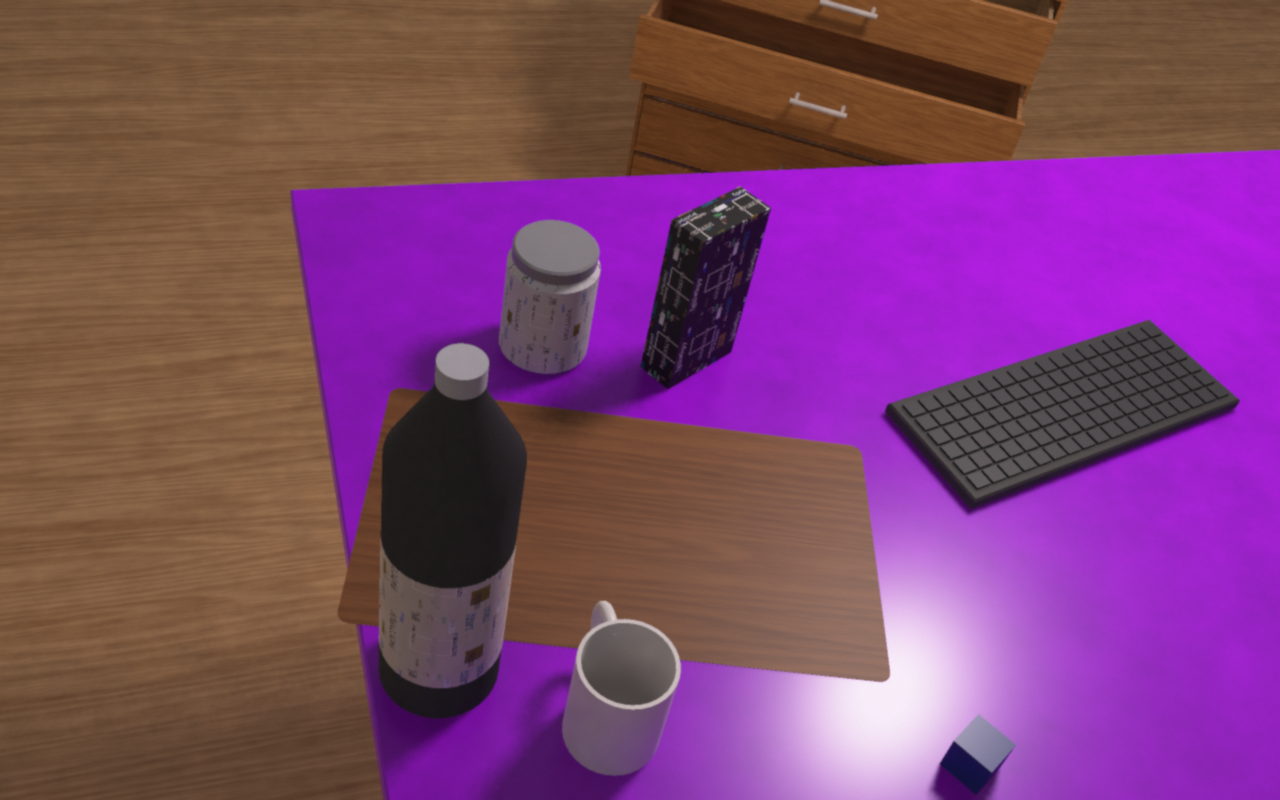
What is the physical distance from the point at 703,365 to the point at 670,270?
0.431 ft

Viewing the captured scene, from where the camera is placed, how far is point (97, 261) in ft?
8.375

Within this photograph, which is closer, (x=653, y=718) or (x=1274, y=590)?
(x=653, y=718)

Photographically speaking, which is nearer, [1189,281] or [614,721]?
[614,721]

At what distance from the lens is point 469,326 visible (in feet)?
3.969

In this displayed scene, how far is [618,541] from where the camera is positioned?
1.053 meters

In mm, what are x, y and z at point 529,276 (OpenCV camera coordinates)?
(-95, -106, 1103)

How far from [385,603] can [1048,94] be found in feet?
10.658

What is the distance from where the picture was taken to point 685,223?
1082mm

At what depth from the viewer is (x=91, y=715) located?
187.1cm

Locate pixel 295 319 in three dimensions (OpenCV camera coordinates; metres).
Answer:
(-0.679, -0.159, 2.522)

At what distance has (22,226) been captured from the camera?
2591 millimetres

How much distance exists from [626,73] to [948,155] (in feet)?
3.925

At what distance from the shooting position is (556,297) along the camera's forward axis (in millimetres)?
1108

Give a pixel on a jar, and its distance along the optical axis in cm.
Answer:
(549, 296), 110.7 cm

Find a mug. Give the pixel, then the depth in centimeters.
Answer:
[624, 678], 93.9 centimeters

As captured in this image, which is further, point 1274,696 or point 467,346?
point 1274,696

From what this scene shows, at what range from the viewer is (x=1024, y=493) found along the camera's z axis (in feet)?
3.825

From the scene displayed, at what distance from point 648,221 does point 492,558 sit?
645 millimetres
